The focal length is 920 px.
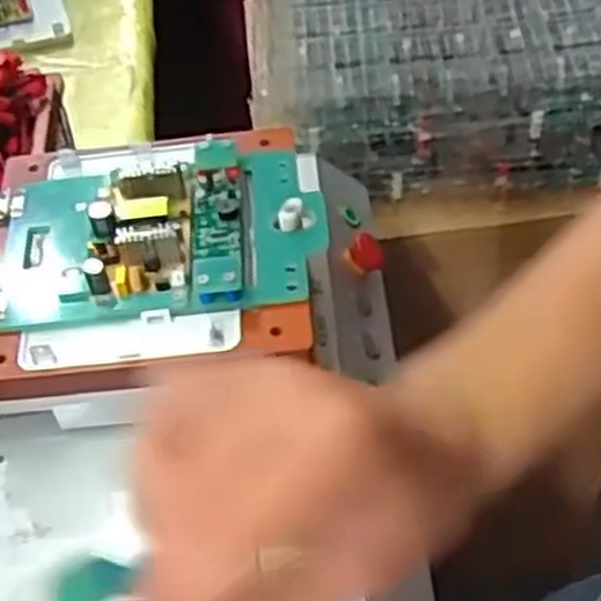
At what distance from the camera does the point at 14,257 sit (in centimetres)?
57.0

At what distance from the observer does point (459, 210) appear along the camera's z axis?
2.713 feet

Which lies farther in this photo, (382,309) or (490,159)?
(490,159)

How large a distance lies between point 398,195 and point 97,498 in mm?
413

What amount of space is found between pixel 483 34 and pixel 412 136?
0.100 m

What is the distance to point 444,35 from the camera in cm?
79.0

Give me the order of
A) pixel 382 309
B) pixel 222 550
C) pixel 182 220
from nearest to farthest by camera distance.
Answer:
pixel 222 550 < pixel 182 220 < pixel 382 309

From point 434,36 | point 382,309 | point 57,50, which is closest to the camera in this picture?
point 382,309

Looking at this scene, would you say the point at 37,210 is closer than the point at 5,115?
Yes

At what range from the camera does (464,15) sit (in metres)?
0.806

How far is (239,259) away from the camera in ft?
1.768

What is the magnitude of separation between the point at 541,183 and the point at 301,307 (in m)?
0.378

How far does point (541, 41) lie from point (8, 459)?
1.762 ft

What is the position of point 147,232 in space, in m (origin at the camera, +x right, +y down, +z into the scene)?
(-0.089, -0.039, 0.536)

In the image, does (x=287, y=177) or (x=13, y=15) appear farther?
(x=13, y=15)

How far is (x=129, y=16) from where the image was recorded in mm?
1126

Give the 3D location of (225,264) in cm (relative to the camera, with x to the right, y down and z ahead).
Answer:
(-4.3, -2.0, 53.1)

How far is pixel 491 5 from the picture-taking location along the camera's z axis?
81.7cm

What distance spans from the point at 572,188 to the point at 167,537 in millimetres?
658

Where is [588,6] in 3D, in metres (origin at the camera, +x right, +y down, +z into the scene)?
(0.241, -0.244, 0.802)

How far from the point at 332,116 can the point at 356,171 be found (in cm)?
5.4

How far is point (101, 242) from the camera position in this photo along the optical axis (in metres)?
0.549

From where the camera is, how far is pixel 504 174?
0.816 meters
